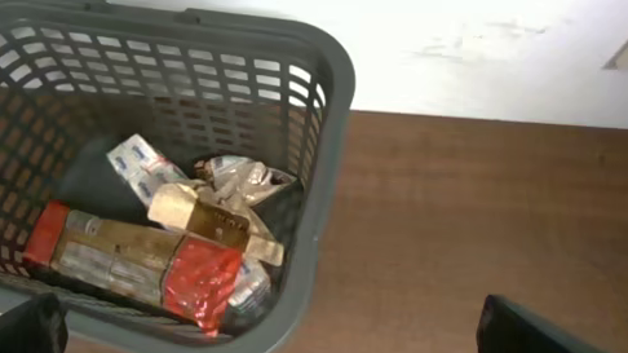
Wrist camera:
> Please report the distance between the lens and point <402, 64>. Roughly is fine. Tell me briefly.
The camera's distance to point <402, 64> comes out to 582 millimetres.
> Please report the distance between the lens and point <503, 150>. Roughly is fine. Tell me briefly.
The camera's distance to point <503, 150> comes out to 658 millimetres.
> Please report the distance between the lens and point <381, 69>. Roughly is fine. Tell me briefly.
The camera's distance to point <381, 69> comes out to 596 millimetres.
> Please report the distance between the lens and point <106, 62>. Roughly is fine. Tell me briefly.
The camera's distance to point <106, 62> comes out to 469 millimetres.
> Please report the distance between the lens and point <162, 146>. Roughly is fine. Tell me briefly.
The camera's distance to point <162, 146> comes out to 606 millimetres.
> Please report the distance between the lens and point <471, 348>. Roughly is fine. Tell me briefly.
The camera's distance to point <471, 348> comes out to 535 millimetres.
